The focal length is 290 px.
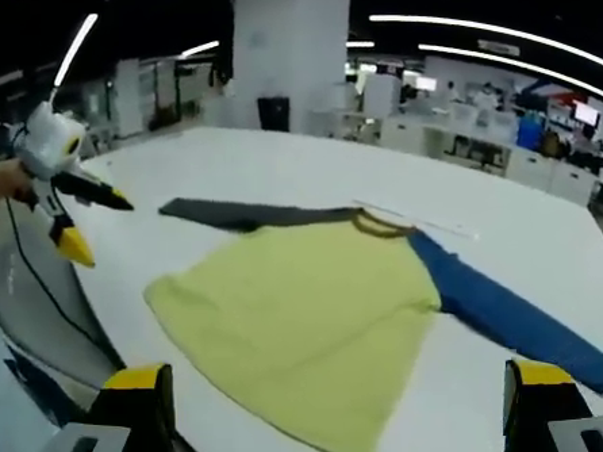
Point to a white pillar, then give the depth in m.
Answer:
(291, 52), 2.673 m

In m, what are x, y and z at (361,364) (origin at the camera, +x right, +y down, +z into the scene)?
(0.062, 0.150, 0.280)

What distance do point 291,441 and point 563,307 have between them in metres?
0.455

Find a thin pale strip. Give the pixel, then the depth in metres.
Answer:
[431,223], 0.569 metres

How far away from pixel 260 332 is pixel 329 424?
142 millimetres

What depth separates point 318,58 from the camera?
113.83 inches

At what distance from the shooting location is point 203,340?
1.028ft

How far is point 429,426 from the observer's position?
0.665 ft

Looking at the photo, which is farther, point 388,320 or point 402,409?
point 388,320

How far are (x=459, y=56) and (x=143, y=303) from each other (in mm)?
7808

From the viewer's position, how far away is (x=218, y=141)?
140.7cm

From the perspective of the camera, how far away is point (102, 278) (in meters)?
0.419

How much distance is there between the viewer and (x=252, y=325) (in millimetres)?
337

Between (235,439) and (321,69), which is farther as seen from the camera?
(321,69)

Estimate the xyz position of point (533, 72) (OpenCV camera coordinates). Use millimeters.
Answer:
(5273, -3817, 4365)

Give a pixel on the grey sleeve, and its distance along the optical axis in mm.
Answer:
(235, 211), 628 mm

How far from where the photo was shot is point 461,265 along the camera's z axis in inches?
16.82

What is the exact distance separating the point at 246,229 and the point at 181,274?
16.9 cm

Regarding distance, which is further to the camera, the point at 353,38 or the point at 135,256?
the point at 353,38

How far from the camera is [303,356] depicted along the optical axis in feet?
0.966

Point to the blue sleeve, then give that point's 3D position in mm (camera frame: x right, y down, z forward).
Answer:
(506,315), at (285, 125, 313)
